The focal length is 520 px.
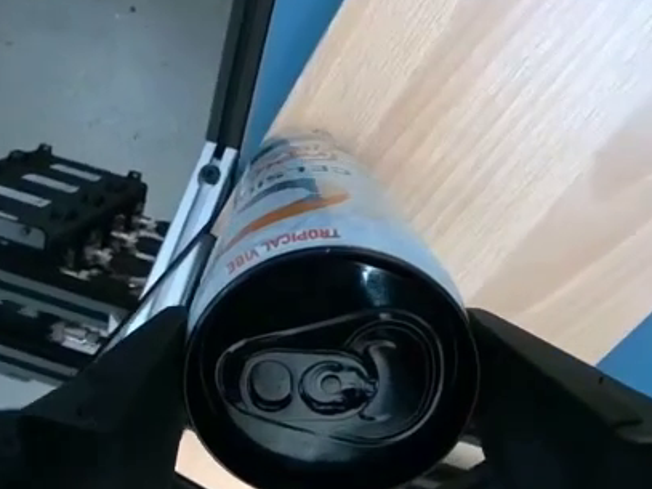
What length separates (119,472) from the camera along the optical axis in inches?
2.54

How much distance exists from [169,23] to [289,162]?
91.9 cm

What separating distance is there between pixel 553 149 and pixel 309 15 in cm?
12.1

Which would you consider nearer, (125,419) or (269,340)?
(125,419)

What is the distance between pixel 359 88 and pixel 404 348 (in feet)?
0.490

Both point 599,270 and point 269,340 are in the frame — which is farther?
point 599,270

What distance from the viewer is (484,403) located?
0.095 m

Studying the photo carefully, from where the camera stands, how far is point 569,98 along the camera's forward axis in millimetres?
212

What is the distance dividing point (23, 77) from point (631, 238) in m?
1.130

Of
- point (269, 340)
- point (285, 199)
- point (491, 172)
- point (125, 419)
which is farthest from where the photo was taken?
point (491, 172)

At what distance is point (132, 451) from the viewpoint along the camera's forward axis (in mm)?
69

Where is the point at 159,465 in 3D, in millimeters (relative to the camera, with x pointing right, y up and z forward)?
(-27, -35, 81)

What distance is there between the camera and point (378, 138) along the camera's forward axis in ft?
0.729

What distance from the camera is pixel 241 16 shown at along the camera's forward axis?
0.238 m

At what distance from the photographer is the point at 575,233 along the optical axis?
232 millimetres

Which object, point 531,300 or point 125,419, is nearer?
point 125,419

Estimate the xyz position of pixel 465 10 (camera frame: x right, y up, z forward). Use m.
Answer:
(0.053, 0.090, 0.203)

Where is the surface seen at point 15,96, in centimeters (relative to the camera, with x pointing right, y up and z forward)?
(-64.8, 30.7, 102.1)

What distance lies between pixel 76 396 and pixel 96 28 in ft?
3.529

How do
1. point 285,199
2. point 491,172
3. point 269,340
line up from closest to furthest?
point 269,340 → point 285,199 → point 491,172

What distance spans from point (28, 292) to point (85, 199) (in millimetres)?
117

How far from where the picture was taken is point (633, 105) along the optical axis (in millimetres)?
211

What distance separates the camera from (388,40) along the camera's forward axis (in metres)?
0.208
